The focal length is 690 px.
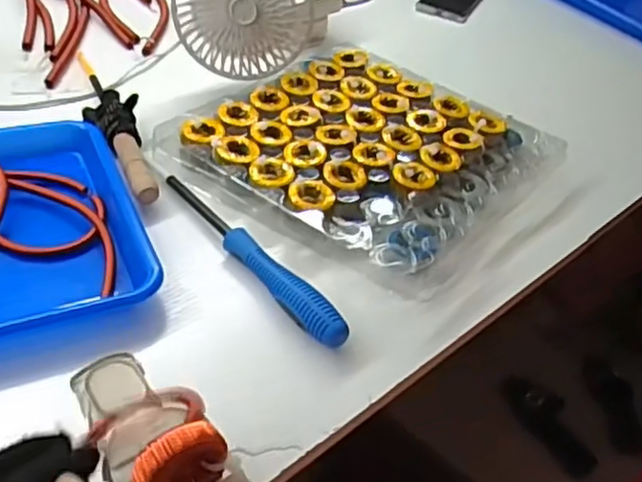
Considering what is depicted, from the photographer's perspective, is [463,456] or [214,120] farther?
[463,456]

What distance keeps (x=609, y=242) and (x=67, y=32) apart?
101.5cm

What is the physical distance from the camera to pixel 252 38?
0.745m

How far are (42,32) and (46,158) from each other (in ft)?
0.903

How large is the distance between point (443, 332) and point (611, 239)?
0.894 meters

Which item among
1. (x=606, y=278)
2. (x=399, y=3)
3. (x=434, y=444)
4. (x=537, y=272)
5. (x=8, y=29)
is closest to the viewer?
(x=537, y=272)

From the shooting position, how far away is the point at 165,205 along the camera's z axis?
2.022 feet

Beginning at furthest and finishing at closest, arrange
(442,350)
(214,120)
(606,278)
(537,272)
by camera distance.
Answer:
(606,278) > (214,120) > (537,272) > (442,350)

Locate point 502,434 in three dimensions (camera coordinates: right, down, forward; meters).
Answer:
(0.378, 0.401, 1.427)

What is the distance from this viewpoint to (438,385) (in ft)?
4.877

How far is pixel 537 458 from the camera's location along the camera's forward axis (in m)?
1.393

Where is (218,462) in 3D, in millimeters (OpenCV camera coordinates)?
(-48, 104, 327)

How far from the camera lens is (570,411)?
1.390 metres

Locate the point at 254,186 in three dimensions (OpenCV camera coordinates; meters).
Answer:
(-0.056, -0.047, 0.590)

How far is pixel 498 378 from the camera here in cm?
144.1

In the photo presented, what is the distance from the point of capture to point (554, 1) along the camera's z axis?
3.535 feet

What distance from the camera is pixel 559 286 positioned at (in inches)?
56.47

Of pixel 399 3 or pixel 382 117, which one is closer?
pixel 382 117

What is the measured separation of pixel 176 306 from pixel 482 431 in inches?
41.78

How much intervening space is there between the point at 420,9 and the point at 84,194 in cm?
60.9

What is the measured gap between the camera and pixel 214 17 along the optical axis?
736 mm

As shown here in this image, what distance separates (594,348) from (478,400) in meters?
0.260

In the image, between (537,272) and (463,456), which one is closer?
(537,272)
